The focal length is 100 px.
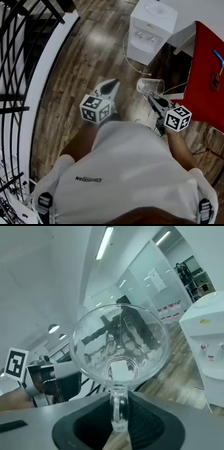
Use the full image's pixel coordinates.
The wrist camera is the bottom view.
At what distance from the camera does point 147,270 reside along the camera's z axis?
2.824 m

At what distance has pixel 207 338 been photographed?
1.332 ft

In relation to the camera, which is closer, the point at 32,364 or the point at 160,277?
the point at 32,364

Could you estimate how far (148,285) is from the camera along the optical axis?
312.6 centimetres

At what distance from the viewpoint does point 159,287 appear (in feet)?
9.378

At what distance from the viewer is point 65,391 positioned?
235 millimetres

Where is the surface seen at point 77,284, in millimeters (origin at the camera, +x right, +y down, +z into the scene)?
(-833, -1283, 2330)

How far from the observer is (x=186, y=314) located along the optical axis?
1.584ft

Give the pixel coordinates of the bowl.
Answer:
(119,344)

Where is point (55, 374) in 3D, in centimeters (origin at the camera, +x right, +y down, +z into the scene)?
(-11.8, 7.5, 20.0)

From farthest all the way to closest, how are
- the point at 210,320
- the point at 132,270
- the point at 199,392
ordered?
the point at 132,270, the point at 199,392, the point at 210,320

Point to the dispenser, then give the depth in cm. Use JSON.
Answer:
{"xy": [218, 346], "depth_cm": 37.8}

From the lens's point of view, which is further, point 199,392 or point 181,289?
point 181,289

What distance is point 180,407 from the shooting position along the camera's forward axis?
0.211 feet

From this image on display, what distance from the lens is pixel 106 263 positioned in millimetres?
3492

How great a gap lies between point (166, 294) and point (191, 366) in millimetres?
2460

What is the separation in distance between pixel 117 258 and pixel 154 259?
4.674 feet

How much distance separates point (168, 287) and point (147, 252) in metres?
1.215

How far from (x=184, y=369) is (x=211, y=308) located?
3.731 ft
